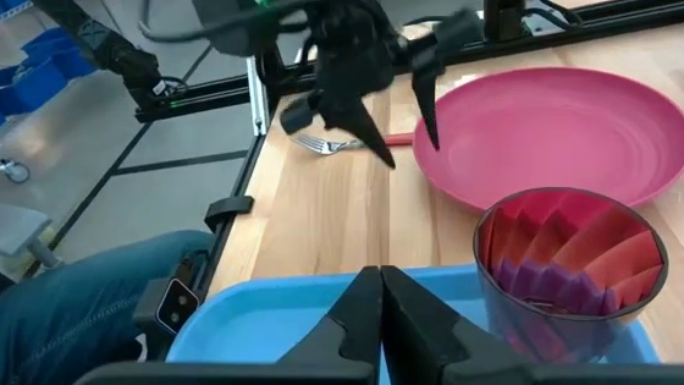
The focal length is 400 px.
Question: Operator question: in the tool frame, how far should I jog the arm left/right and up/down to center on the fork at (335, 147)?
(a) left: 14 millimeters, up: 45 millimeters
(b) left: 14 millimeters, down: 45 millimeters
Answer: (b) left: 14 millimeters, down: 45 millimeters

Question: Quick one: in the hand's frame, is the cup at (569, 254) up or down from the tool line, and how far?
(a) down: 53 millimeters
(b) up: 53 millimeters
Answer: (a) down: 53 millimeters

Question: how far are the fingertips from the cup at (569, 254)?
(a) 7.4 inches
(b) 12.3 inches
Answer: (a) 7.4 inches

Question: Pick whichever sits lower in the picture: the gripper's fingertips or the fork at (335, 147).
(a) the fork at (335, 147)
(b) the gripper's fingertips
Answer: (b) the gripper's fingertips

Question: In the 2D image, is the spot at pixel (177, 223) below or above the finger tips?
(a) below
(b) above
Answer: (b) above

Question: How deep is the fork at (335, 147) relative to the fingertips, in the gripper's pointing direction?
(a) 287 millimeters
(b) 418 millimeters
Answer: (b) 418 millimeters

